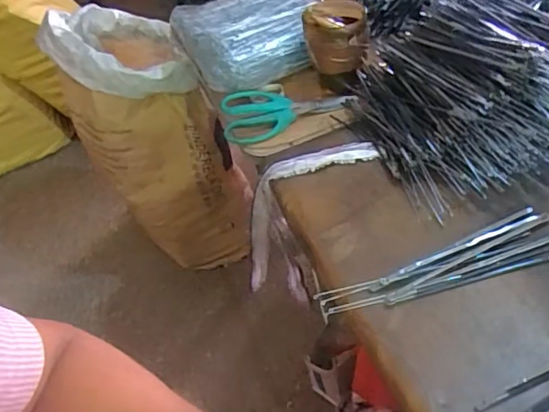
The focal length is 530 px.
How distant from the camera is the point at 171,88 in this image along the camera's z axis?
1.057 m

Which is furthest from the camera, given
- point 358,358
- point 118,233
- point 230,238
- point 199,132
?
point 118,233

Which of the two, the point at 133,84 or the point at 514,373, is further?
the point at 133,84

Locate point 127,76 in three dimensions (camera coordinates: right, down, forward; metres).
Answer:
(-0.263, -0.236, 1.020)

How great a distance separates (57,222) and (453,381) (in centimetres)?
145.0

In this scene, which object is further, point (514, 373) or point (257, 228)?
point (257, 228)

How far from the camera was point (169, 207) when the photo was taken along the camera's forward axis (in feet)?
4.030

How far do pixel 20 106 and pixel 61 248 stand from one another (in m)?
0.416

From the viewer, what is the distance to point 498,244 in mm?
508

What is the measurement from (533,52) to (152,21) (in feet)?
2.797

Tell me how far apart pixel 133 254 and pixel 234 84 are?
858mm

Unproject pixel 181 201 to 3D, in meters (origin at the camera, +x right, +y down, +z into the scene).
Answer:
(-0.200, -0.010, 1.221)

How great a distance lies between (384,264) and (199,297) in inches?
35.56

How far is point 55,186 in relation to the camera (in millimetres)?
1740

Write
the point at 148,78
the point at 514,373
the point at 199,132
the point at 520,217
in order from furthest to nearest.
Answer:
1. the point at 199,132
2. the point at 148,78
3. the point at 520,217
4. the point at 514,373

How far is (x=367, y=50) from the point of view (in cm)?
70.3

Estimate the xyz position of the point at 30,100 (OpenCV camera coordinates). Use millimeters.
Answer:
(-684, -302, 1634)

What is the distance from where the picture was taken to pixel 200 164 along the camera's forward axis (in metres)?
1.164

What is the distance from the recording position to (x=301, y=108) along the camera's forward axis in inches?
28.62

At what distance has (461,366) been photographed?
431mm

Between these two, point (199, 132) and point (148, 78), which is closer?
point (148, 78)

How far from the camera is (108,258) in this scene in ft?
4.955

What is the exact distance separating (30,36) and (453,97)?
1193mm
